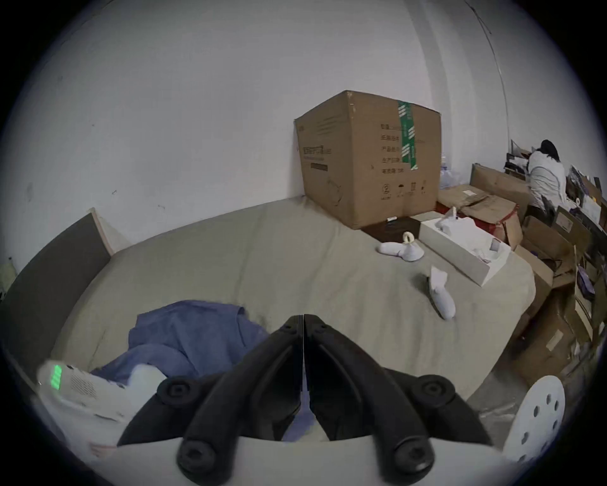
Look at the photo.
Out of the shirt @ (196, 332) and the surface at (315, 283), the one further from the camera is the surface at (315, 283).
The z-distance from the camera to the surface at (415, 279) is 38.4 centimeters.
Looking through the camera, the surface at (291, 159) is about 102.5 centimeters away.
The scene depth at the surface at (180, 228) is 92.5 centimeters.
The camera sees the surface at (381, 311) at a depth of 32.6 centimeters.
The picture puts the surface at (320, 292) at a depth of 39.7 centimeters.
